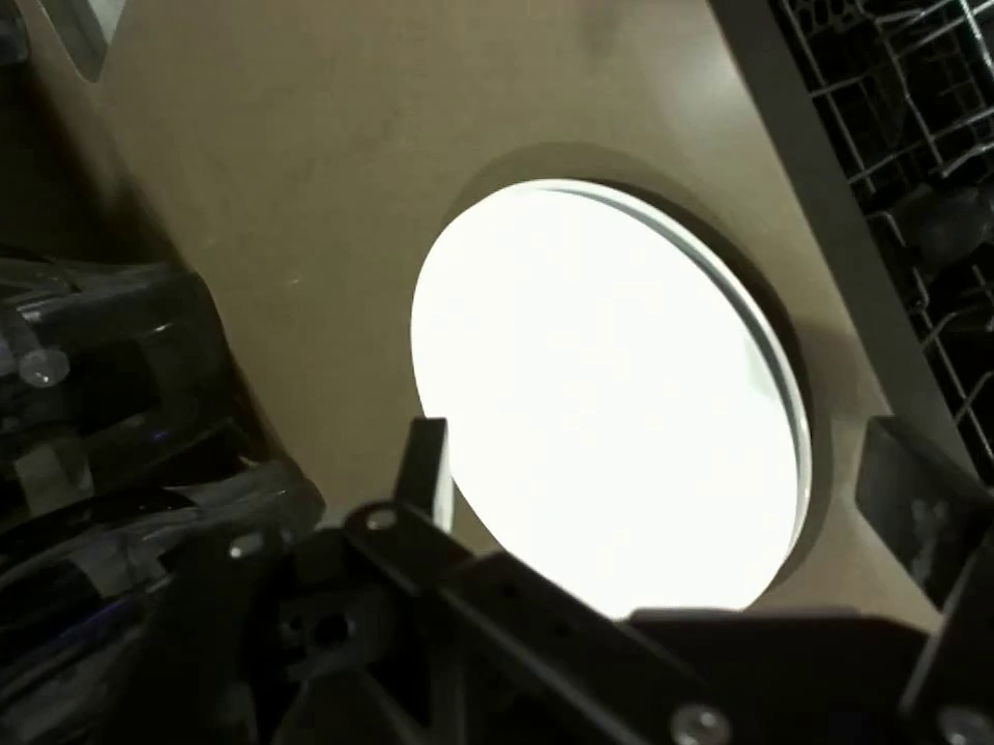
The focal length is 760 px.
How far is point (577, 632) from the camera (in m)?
0.085
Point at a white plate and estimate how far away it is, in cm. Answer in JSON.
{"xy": [593, 368], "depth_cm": 31.5}
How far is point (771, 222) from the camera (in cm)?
25.6
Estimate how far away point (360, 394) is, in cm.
49.1
